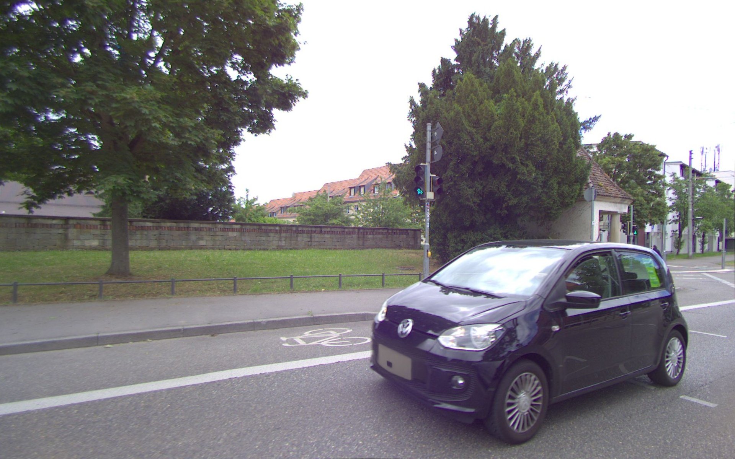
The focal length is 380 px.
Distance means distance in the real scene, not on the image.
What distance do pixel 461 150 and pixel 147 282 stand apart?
1064 cm

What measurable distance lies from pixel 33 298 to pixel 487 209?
1231cm

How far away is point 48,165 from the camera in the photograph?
10117 mm

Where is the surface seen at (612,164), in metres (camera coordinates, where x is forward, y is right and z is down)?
(28.49, 18.30, -4.95)

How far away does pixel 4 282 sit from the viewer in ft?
24.4

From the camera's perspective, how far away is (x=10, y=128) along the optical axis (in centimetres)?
908

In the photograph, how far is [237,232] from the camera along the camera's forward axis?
17.8 m

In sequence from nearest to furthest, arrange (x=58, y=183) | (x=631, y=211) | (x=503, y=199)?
(x=58, y=183), (x=503, y=199), (x=631, y=211)

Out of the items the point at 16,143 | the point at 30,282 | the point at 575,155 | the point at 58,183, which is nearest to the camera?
the point at 30,282

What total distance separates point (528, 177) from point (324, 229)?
36.9 ft

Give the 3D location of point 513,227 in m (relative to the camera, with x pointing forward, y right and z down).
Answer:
(13.79, 5.24, -0.18)

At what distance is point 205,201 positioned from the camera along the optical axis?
1691 centimetres

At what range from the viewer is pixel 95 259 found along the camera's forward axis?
36.0 feet

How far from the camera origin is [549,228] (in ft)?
50.8

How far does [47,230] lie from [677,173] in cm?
6175

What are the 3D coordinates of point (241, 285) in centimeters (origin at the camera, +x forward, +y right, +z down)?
(841, -287, 115)

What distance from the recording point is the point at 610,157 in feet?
95.6

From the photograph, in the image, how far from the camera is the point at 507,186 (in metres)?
12.8

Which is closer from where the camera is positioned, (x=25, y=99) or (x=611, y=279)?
(x=611, y=279)

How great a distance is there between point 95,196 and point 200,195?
202 feet

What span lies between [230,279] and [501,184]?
8790 mm

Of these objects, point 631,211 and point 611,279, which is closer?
point 611,279

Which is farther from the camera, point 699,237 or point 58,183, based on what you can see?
point 699,237
